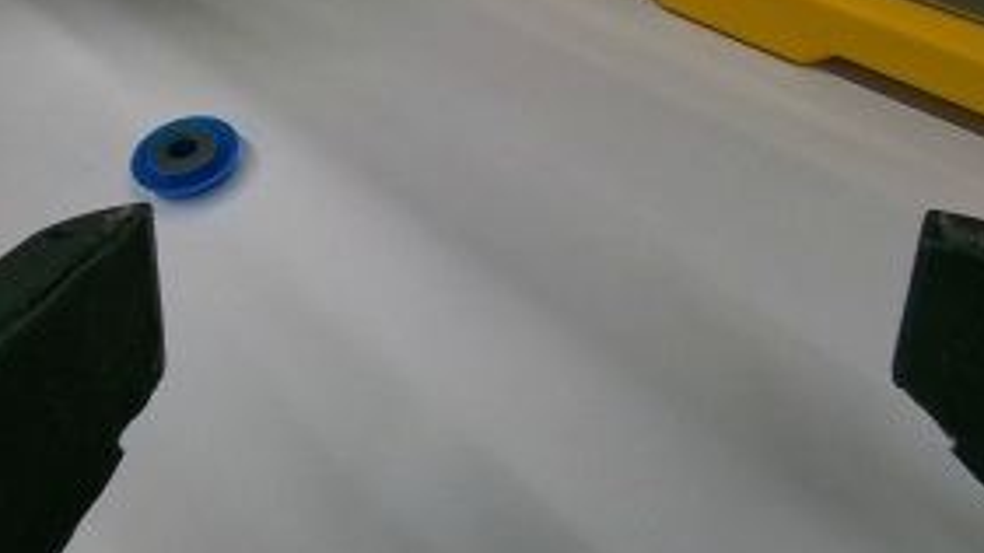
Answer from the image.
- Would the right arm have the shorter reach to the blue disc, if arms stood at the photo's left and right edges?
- No
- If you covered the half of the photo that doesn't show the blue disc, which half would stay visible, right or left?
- Left
